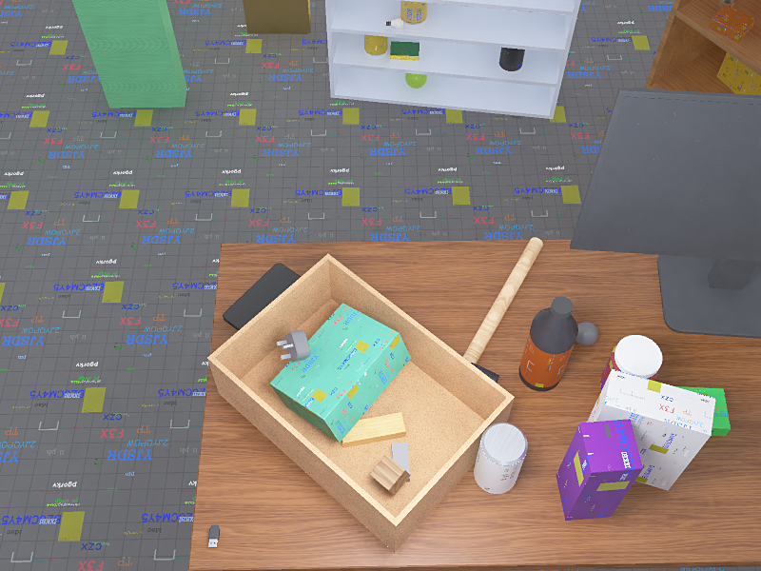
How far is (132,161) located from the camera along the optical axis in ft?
9.13

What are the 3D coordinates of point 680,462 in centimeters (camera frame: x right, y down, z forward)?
(42.6, 25.0, 125.3)

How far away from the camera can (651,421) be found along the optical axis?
1.19 meters

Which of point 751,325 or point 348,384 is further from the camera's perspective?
point 751,325

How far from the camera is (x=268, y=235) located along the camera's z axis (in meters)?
2.62

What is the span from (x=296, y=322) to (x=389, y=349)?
206 mm

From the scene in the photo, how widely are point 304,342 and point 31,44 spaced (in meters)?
2.25

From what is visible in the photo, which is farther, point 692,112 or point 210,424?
point 210,424

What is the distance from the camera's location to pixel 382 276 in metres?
1.55

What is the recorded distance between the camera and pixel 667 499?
133.3 cm

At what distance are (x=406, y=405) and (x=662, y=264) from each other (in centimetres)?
53.0

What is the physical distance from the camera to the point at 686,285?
5.032ft

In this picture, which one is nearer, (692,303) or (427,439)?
(427,439)

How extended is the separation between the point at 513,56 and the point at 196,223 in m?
1.10

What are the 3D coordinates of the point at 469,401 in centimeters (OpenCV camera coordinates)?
(14.0, 18.2, 139.4)

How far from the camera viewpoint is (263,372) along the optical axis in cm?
144.4

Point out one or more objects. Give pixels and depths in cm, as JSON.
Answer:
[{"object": "box", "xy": [598, 469], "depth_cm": 115.5}, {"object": "charger", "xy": [295, 346], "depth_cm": 133.2}]

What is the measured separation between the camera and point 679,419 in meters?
1.18
